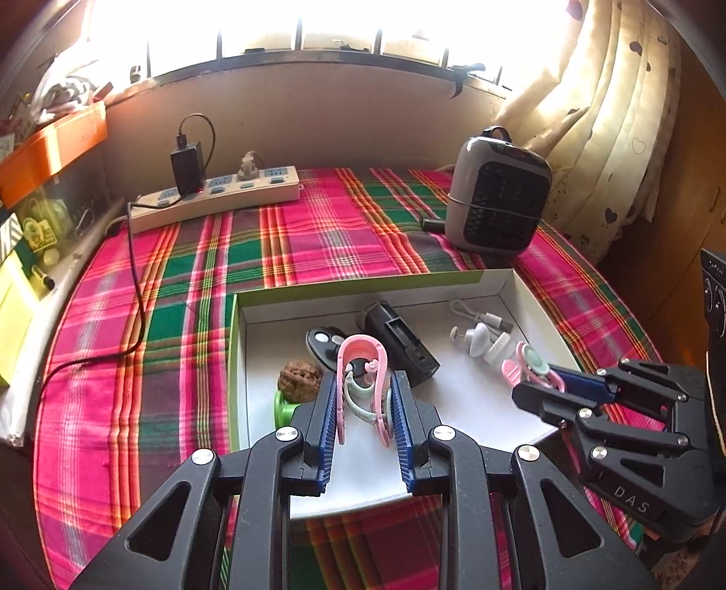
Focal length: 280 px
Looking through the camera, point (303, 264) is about 10in away.
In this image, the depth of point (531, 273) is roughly 12in.
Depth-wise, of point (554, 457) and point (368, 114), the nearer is point (554, 457).
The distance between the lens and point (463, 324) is 9in.
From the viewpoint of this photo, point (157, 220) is 11in away.
